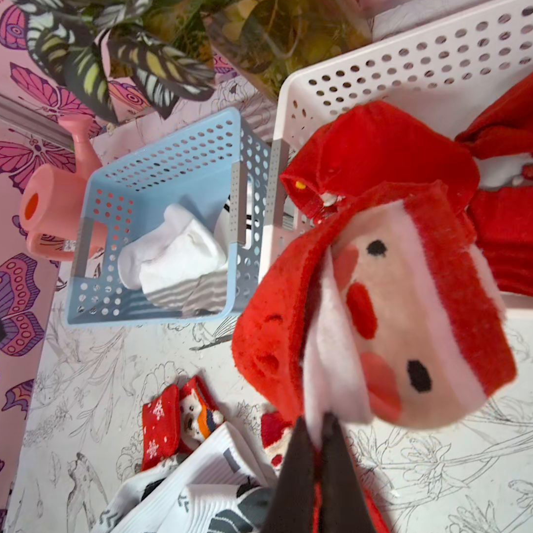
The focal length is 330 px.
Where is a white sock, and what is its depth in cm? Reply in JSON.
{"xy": [129, 257], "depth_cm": 49.3}
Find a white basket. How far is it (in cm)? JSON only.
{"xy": [443, 69], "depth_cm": 29.5}
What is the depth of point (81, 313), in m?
0.44
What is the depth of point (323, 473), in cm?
7.4
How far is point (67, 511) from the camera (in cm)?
47.6
